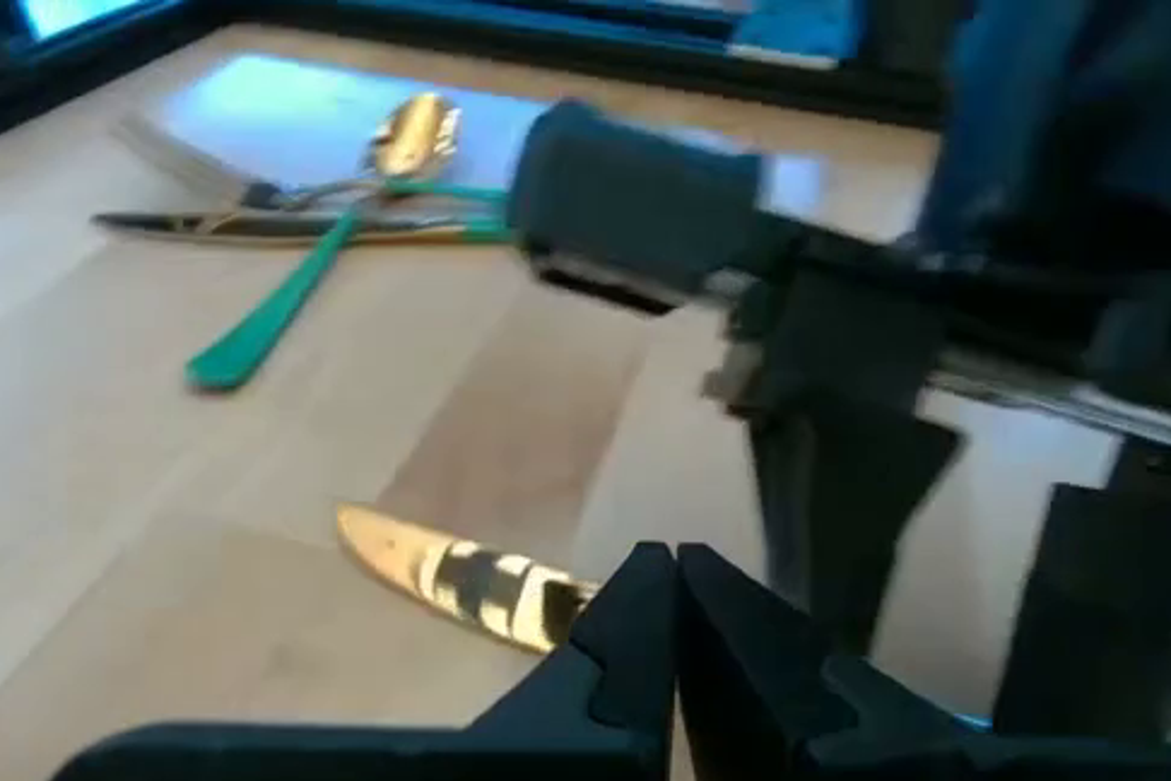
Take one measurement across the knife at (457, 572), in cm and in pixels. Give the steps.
Real size ≈ 1.7 cm
Edges: (442, 614), (470, 540)
Apparent size = sqrt((470 - 442)^2 + (614 - 540)^2) = 79 px
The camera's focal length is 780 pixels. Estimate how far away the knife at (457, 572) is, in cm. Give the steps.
Depth = focal length * real size / apparent size = 780 * 1.7 / 79 = 16.8 cm
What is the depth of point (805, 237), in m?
0.114
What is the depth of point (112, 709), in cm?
15.0
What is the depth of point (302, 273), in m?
0.256
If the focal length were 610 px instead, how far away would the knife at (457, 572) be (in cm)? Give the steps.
Depth = focal length * real size / apparent size = 610 * 1.7 / 79 = 13.1 cm
